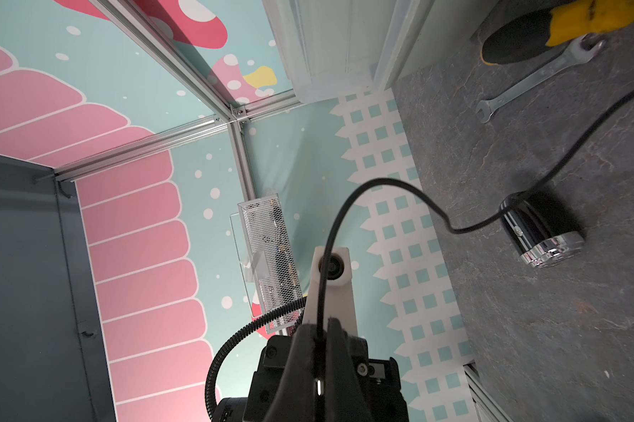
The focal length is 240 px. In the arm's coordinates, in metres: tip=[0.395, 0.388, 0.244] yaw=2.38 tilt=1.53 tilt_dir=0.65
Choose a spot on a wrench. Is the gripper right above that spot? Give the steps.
Wrench: at (535, 81)
Going straight down, the gripper lands: right of the image
Gap right in the image ~ -0.059 m
Gap up in the image ~ -0.164 m
Image right, in the arm's axes = (cos(yaw), sin(yaw)) = (cos(2.38), sin(2.38)) = (-0.724, 0.690)
Image up, in the arm's axes = (-sin(yaw), cos(yaw)) = (-0.690, -0.724)
Move = gap right * image right + gap up * image up = -0.059 * (-0.724, 0.690) + (-0.164) * (-0.690, -0.724) = (0.156, 0.078) m
New position = tip + move = (0.395, 0.388) + (0.156, 0.078) = (0.551, 0.466) m
Length of the move = sqrt(0.156**2 + 0.078**2) = 0.174 m
Lined up (within 0.02 m)? 0.174 >= 0.02, so no
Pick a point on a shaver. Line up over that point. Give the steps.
Shaver: at (538, 234)
Going straight down, the gripper lands: right of the image
Gap right in the image ~ 0.066 m (measured parallel to the ground, though from here the point appears left of the landing spot)
Gap up in the image ~ -0.133 m
Image right, in the arm's axes = (cos(yaw), sin(yaw)) = (cos(2.38), sin(2.38)) = (-0.724, 0.690)
Image up, in the arm's axes = (-sin(yaw), cos(yaw)) = (-0.690, -0.724)
Move = gap right * image right + gap up * image up = 0.066 * (-0.724, 0.690) + (-0.133) * (-0.690, -0.724) = (0.044, 0.142) m
New position = tip + move = (0.395, 0.388) + (0.044, 0.142) = (0.439, 0.530) m
Length of the move = sqrt(0.044**2 + 0.142**2) = 0.149 m
Lined up to begin with (within 0.02 m)? 0.149 >= 0.02, so no
